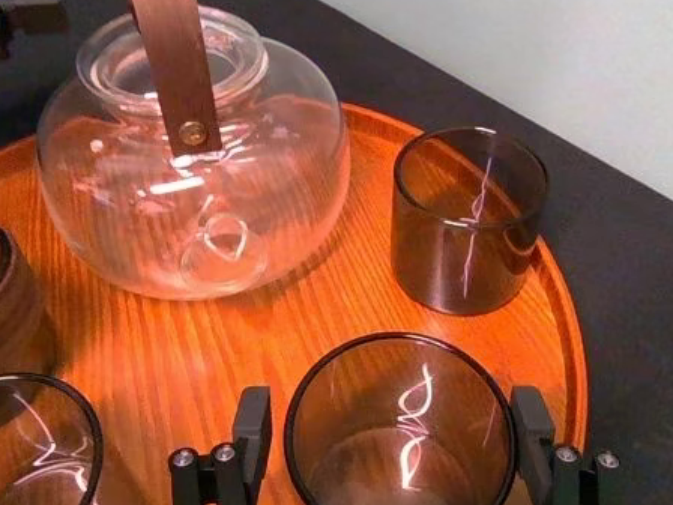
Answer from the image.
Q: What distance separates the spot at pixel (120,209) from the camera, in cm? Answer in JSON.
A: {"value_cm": 24.3}
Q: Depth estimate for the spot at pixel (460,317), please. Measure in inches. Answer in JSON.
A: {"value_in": 10.5}
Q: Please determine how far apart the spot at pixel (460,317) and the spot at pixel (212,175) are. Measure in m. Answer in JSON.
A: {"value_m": 0.125}
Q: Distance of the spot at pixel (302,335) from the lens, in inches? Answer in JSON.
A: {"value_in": 10.4}
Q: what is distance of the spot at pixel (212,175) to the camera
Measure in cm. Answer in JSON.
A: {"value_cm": 23.4}
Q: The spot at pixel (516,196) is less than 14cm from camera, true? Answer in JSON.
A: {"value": false}
